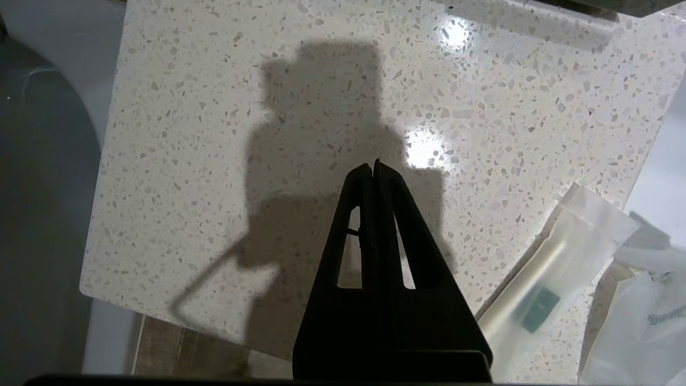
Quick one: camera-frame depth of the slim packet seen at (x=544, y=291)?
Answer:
Its depth is about 8.4 inches.
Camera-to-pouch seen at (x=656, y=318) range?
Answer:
It's about 8.0 inches away.
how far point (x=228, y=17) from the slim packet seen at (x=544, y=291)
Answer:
Looks like 10.0 inches.
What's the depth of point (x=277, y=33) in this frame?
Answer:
It's about 8.7 inches away.
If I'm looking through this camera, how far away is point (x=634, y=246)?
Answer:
I'd say 8.2 inches.
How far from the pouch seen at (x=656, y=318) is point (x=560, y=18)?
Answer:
Somewhere around 7.0 inches.
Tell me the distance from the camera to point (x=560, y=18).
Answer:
That's 8.0 inches.
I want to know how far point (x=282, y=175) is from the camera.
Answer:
It's roughly 8.9 inches from the lens.
